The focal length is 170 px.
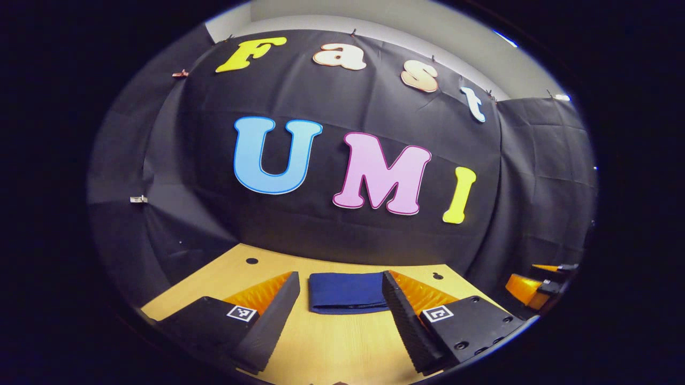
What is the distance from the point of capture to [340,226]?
663mm

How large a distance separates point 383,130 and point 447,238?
2.123 feet

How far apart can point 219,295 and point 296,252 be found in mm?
415

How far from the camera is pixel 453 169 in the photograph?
648 mm

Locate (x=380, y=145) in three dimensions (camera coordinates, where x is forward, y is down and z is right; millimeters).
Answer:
(607, -213, 145)

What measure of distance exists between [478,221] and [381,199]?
0.617 meters

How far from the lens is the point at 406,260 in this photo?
728mm

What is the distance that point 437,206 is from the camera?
670 millimetres

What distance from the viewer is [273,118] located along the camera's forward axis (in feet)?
1.798

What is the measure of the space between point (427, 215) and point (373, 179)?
30.9 centimetres

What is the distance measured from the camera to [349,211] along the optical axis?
648mm

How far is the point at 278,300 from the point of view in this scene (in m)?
0.090

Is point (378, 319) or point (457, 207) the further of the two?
point (457, 207)

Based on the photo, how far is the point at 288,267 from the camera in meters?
0.633

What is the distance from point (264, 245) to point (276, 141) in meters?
0.523

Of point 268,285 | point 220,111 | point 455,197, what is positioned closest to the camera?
point 268,285

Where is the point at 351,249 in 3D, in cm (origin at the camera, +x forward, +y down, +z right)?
(69.9, 26.5, 4.4)

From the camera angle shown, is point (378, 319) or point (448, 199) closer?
point (378, 319)

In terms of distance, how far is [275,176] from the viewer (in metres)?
0.587

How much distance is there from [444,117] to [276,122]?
73.5cm

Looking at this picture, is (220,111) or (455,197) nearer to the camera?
(220,111)

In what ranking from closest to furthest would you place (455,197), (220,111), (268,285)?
(268,285), (220,111), (455,197)

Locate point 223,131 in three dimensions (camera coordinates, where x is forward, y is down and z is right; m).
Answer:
(0.537, -0.299, -0.487)
